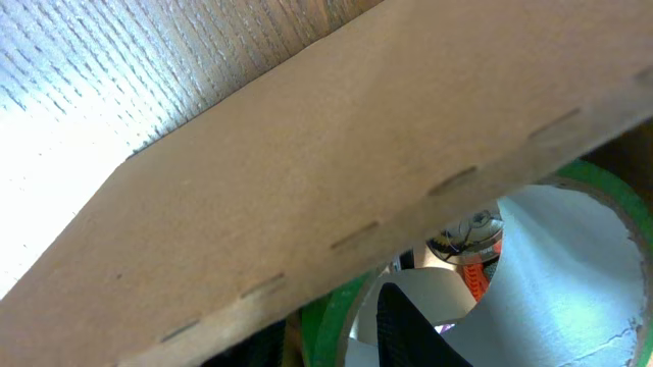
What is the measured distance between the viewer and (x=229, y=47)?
112 mm

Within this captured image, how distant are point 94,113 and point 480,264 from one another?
163 mm

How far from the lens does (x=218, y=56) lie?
0.112 meters

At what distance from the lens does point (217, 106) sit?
0.382 ft

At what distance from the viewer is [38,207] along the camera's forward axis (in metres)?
0.124

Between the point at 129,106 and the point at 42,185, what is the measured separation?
0.046 meters

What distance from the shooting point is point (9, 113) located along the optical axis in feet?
0.349

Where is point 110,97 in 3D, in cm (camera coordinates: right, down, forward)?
(-7.4, -2.9, 11.1)

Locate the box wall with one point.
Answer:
[337,153]

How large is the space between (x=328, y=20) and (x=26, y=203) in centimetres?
12.9

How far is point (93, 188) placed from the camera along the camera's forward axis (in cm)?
12.5

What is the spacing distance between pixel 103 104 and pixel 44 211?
0.051 m

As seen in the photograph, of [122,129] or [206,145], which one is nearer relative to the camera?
[206,145]

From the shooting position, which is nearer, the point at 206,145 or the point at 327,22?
the point at 206,145

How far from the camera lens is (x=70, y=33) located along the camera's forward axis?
9.9cm

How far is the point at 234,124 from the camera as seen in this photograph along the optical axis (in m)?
0.092

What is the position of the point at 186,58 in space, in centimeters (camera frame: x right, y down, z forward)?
(-4.8, -4.2, 11.0)

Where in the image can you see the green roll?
[587, 189]
